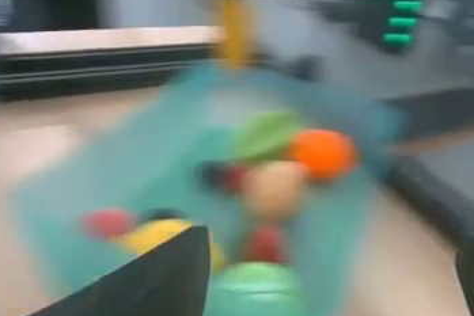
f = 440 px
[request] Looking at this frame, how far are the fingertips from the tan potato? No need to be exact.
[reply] 232 mm.
